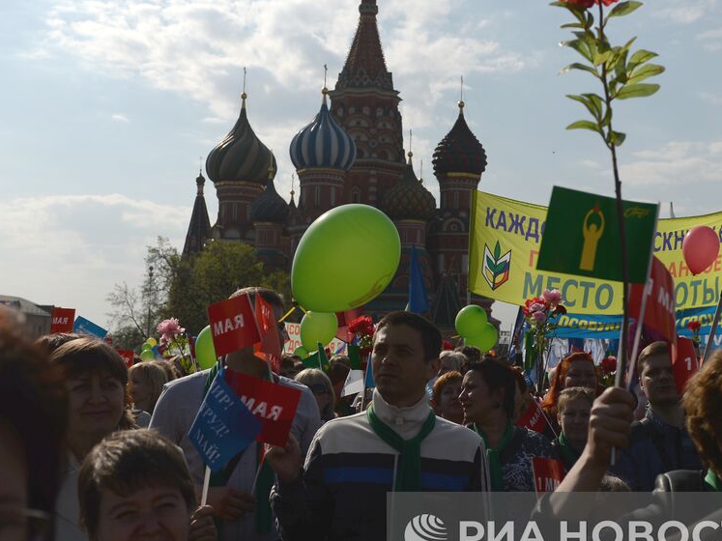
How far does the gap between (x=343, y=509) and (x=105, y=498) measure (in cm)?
149

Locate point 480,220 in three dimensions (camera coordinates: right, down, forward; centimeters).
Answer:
(155, -64, 1456)

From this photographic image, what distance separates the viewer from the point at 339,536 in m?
4.40

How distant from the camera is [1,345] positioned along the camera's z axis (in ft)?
4.59

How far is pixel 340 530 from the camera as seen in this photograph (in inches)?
174

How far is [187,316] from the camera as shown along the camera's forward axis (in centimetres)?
6392

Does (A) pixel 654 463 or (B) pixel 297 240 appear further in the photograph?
(B) pixel 297 240

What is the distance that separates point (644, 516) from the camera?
2963mm

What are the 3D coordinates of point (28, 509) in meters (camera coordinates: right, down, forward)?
(-0.40, 0.29, 1.39)

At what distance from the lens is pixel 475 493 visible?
4.50 meters

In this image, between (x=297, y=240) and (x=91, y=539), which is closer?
(x=91, y=539)

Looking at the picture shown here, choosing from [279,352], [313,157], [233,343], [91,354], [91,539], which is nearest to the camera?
[91,539]

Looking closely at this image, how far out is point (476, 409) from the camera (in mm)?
5839

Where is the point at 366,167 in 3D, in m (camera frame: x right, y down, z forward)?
(0.39, -6.79, 74.64)

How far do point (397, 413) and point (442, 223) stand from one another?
2780 inches

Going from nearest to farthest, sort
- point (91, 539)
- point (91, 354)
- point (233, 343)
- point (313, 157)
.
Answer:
point (91, 539), point (91, 354), point (233, 343), point (313, 157)

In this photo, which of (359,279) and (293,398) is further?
(359,279)

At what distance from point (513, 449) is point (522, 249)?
860 centimetres

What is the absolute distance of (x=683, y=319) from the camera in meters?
13.3

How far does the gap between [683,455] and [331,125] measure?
223 feet

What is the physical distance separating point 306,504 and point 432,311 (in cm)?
6453

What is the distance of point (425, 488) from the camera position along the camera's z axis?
4.43m

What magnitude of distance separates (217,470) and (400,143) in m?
72.2
